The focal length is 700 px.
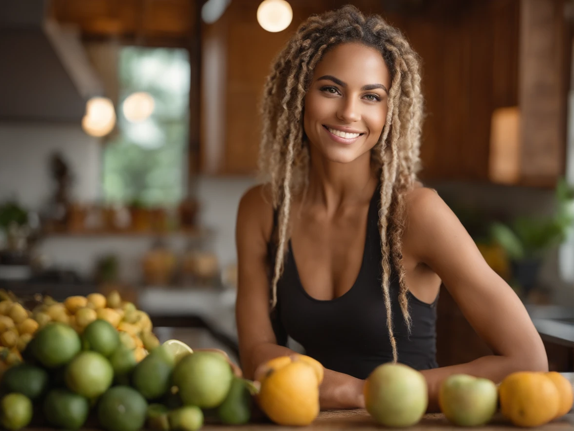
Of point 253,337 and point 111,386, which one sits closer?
point 111,386

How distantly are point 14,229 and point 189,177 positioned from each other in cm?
144

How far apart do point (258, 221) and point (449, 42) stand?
3500 mm

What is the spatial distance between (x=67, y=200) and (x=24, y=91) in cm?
100

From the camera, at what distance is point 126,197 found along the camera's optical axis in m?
6.28

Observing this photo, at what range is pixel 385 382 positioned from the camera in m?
0.96

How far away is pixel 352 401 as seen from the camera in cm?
117

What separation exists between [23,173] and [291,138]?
4.16m

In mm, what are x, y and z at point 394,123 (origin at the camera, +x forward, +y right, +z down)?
(1491, 228, -195)

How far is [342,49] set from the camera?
57.0 inches

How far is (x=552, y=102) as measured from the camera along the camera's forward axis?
145 inches

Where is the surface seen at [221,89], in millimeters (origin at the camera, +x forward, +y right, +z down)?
(4750, -444, -852)

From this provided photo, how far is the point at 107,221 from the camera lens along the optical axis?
520cm

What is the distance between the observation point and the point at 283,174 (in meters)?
1.65

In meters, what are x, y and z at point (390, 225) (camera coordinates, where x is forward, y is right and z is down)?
(1.50, 0.22, 0.02)

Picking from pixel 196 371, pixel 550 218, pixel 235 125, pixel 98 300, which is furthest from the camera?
pixel 235 125

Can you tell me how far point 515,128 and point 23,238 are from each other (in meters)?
3.08

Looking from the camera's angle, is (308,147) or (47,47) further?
(47,47)

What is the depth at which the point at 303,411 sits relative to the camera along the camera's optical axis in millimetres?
961

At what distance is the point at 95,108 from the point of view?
4.33m

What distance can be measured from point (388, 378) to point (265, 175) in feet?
2.80

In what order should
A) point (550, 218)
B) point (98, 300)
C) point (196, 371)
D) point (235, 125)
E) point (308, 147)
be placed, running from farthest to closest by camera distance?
point (235, 125)
point (550, 218)
point (308, 147)
point (98, 300)
point (196, 371)
